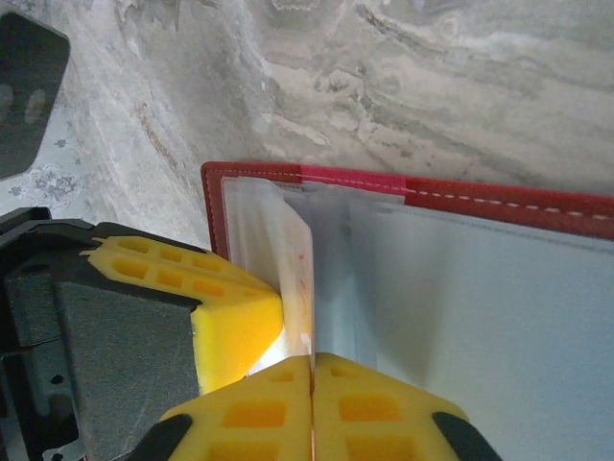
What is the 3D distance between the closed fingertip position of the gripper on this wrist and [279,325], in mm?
40

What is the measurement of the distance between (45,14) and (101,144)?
8.61 inches

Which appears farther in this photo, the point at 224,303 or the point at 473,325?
the point at 224,303

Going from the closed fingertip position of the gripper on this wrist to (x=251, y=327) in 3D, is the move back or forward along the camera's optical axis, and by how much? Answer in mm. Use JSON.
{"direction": "forward", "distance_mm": 26}

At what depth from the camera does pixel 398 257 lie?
0.254 feet

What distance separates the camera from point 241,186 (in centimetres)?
12.7

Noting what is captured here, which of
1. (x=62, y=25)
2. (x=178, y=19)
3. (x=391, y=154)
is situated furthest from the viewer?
(x=62, y=25)

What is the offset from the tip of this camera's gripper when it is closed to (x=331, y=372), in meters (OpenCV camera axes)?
(0.004, -0.005, -0.013)

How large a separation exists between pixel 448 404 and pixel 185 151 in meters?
0.167

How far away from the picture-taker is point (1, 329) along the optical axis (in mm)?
96

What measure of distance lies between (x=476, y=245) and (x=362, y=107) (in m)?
0.046

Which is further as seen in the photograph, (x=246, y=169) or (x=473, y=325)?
(x=246, y=169)

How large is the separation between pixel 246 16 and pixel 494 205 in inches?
4.01

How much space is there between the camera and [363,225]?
0.274 feet

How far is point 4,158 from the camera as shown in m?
0.101

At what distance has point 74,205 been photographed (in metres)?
0.545

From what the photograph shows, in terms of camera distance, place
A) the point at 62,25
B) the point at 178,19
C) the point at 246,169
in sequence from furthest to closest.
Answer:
the point at 62,25 > the point at 178,19 > the point at 246,169

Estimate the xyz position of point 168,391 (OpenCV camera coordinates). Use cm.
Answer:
(-4.0, 4.6, 10.7)

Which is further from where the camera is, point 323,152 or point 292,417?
point 323,152

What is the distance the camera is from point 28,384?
0.102 metres

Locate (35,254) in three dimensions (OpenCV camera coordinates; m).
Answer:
(-0.081, 0.007, 0.111)

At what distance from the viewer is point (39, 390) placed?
0.103m

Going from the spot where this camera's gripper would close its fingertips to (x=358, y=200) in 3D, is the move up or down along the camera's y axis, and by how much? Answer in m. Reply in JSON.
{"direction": "up", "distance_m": 0.042}

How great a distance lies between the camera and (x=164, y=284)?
0.355 feet

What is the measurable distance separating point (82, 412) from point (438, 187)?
108 mm

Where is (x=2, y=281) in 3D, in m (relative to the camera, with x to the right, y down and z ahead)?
(-0.079, 0.013, 0.096)

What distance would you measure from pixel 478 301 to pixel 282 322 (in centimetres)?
7.9
